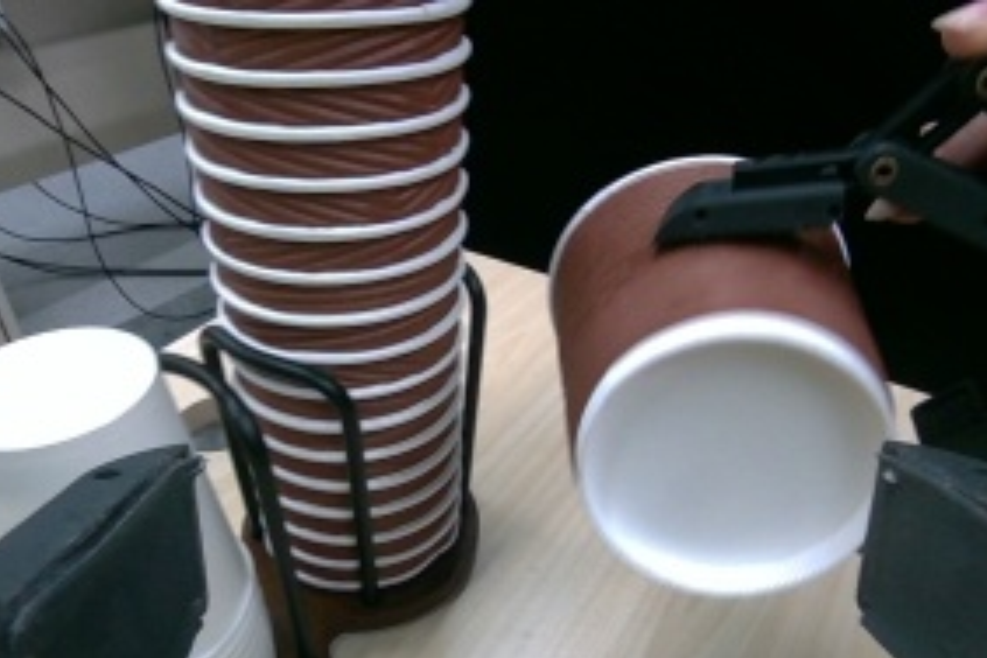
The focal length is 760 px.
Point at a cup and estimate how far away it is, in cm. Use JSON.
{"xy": [722, 372], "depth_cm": 14.3}
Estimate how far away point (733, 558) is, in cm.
16.2
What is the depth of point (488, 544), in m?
0.352
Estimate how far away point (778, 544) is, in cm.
15.9
